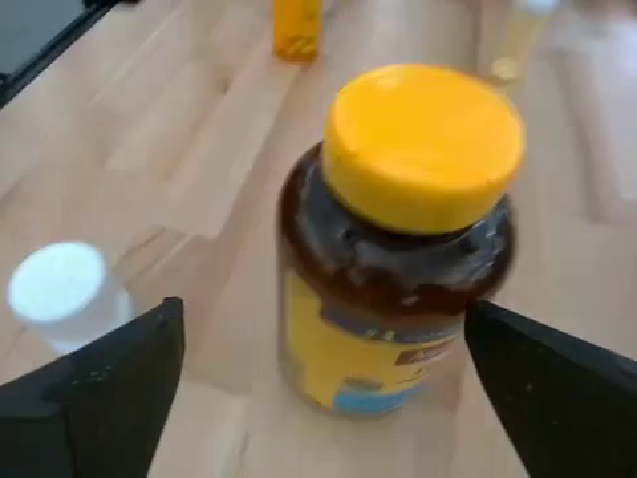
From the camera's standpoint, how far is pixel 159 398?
87 mm

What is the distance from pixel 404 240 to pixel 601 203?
0.236 metres

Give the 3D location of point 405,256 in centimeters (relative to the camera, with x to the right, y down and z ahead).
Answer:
(2.2, 0.5, 11.3)

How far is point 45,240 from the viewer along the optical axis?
0.772 feet

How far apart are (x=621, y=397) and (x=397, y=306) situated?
0.055m

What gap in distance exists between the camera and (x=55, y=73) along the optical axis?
1.073 feet

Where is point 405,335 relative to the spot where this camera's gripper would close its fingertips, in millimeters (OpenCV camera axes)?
(20, 8, 12)

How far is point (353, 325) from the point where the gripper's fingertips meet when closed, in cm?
1.5

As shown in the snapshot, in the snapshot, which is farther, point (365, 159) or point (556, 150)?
point (556, 150)

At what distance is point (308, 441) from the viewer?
0.186 m

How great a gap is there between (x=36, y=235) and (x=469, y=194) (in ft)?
0.792

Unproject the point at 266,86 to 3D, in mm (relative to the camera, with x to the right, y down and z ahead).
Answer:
(-41, -118, 332)

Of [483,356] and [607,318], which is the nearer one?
[483,356]

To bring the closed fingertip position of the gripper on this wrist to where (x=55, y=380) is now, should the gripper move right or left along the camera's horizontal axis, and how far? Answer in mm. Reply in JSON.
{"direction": "left", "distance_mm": 43}

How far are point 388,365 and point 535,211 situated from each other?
185 millimetres

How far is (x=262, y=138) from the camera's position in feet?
0.975

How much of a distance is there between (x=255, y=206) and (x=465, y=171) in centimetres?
18.0

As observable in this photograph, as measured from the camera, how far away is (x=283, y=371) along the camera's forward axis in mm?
203

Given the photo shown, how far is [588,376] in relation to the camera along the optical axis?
0.071 m

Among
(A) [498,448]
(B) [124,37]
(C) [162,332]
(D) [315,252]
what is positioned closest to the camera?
(C) [162,332]

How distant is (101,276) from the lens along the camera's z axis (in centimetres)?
15.2

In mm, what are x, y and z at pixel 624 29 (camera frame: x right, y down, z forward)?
(284, -194, 416)

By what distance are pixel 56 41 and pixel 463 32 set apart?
1.177 ft

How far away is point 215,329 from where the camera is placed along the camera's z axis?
0.696 ft

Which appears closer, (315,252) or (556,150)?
(315,252)

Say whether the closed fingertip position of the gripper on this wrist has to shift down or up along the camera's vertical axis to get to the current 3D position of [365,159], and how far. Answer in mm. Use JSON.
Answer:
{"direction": "up", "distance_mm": 36}

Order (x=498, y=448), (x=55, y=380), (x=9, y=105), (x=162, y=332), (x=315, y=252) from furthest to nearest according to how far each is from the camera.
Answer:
(x=9, y=105) → (x=498, y=448) → (x=315, y=252) → (x=162, y=332) → (x=55, y=380)
